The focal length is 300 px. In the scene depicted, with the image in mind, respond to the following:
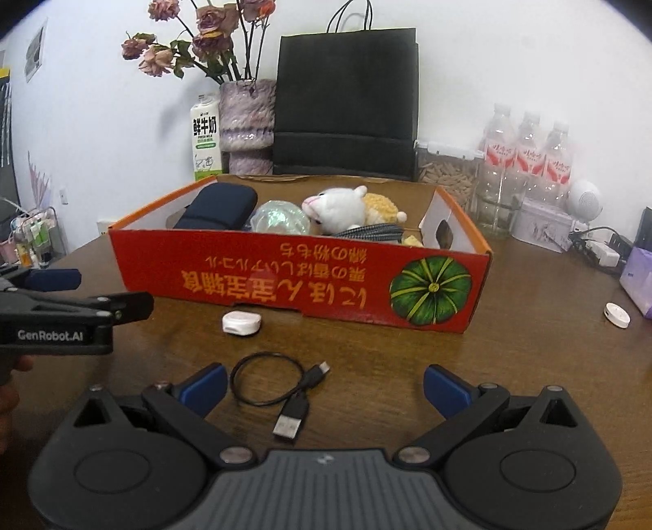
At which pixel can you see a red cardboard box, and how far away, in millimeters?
(294,281), 220 millimeters

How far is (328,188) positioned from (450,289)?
25.3cm

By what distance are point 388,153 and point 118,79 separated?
966 mm

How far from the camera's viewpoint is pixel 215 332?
0.725 feet

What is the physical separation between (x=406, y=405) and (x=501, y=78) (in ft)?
1.935

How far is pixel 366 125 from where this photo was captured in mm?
442

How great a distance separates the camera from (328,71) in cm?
41.4

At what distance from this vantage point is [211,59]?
0.436 metres

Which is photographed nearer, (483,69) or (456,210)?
(456,210)

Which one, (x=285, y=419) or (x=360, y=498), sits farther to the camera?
(x=285, y=419)

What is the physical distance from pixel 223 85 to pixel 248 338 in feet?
1.712

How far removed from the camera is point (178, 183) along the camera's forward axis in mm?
771

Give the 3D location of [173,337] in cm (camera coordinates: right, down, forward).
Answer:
(-11.9, 3.3, 21.3)

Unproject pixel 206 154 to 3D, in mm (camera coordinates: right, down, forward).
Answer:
(-267, -310, 583)

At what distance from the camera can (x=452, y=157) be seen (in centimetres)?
42.0

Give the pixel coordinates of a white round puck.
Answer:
[616, 315]

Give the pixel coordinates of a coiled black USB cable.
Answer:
[281,391]

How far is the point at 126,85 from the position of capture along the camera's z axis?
0.648 metres

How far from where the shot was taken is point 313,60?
1.349 ft

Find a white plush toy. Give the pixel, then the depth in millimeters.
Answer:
(338, 208), 278 millimeters

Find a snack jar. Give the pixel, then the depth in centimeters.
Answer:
[446,171], 43.5 centimeters

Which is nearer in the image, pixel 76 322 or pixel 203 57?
pixel 76 322

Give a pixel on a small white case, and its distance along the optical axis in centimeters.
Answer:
(241, 323), 21.1 centimeters
